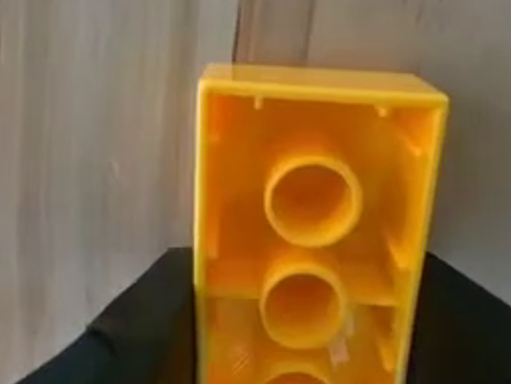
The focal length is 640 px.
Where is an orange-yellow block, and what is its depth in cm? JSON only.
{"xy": [317, 137], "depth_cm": 9.0}
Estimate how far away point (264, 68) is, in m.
0.10
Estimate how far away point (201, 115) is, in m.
0.09
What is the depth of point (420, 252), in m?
0.09
